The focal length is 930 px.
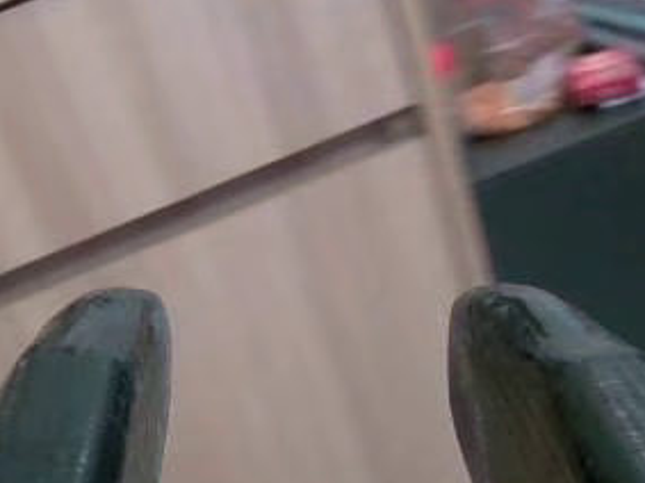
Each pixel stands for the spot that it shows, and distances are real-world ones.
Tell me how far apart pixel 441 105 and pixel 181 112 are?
0.175 metres

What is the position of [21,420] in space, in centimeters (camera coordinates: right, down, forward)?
(-2.3, 1.3, 6.7)

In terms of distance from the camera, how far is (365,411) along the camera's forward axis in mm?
695

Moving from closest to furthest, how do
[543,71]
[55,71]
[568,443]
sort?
[568,443]
[55,71]
[543,71]

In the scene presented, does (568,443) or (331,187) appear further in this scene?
(331,187)

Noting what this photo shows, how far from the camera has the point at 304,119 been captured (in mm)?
592

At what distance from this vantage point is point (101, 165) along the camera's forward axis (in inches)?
21.96

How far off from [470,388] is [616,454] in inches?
1.16

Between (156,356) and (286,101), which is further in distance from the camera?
(286,101)

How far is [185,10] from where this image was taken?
542 millimetres

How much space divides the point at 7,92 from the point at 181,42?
0.346ft

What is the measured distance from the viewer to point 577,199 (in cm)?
87.7

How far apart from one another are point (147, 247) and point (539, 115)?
48.2 cm

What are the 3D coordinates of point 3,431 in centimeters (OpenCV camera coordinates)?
(-2.4, 1.4, 6.6)

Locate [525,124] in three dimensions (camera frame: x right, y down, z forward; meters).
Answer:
(0.194, -0.114, 0.922)

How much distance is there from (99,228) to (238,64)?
0.439 ft

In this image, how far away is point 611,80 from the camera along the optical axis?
91.7cm

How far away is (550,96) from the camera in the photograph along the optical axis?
0.934m

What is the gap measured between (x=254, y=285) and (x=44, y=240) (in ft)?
0.470

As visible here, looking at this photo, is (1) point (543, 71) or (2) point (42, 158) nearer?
(2) point (42, 158)

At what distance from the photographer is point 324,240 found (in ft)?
2.064

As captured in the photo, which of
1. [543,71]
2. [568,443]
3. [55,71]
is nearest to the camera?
[568,443]

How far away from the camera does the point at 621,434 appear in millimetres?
67
